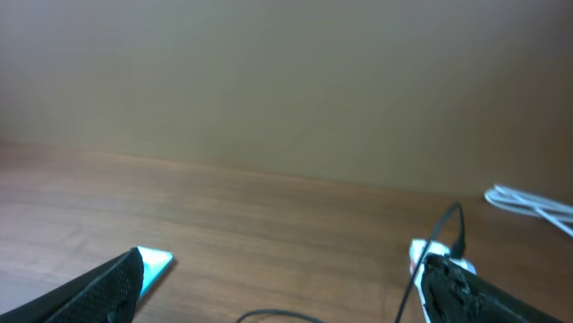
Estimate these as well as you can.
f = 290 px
1. What's the camera depth reading for pixel (489,189) (centimeters)?
around 61.2 cm
2. Give me the depth of pixel (290,145). (in centimeters)
around 65.6 cm
3. Who's closer to the camera, pixel (342,143) or pixel (231,287)?
pixel (231,287)
4. Depth reading at pixel (502,210) (centimeters)?
around 57.5 cm
5. Distance of pixel (563,91) from the lens (centimeters)?
around 51.4 cm
6. What's the length of the vector from pixel (489,189) to pixel (342,143) (centimeters)?
around 32.6 cm
7. Camera-to-pixel (468,47) range (centimeters)?
around 51.5 cm
8. If I drew a straight line from pixel (468,47) to pixel (231,287), how long would it be (centimeters)?
around 56.1 cm
